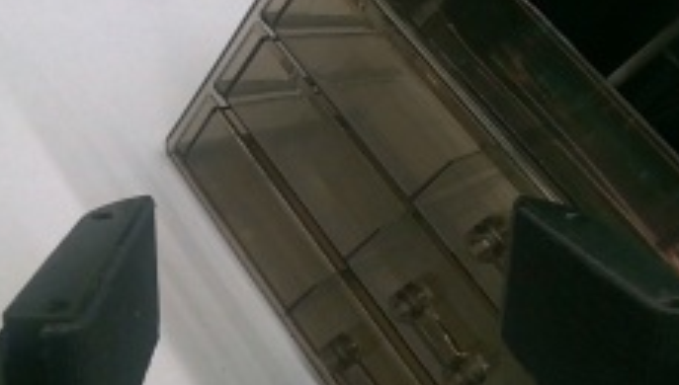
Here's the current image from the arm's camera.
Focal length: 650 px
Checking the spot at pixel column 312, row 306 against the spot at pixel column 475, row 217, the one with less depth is the spot at pixel column 475, row 217.
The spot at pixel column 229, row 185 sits 23.0 cm from the camera.
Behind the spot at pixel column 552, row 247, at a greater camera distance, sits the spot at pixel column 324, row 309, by 12.8 cm.
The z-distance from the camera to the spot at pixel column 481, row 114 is 17.5 cm.
